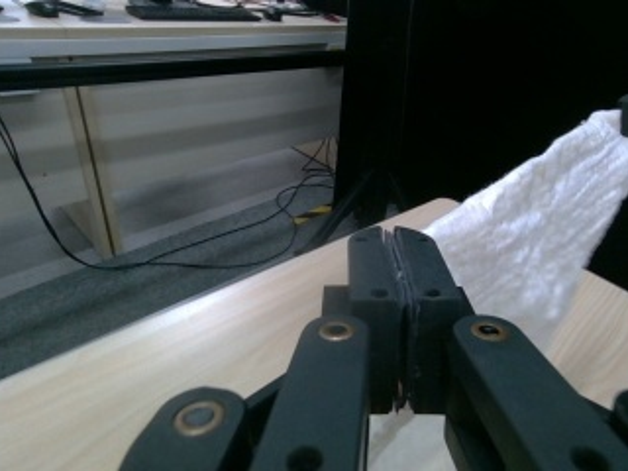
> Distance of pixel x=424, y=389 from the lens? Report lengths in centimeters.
7.8
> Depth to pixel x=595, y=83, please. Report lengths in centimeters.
96.3
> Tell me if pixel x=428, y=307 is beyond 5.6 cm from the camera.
yep
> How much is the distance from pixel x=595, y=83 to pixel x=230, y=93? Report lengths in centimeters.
113.7
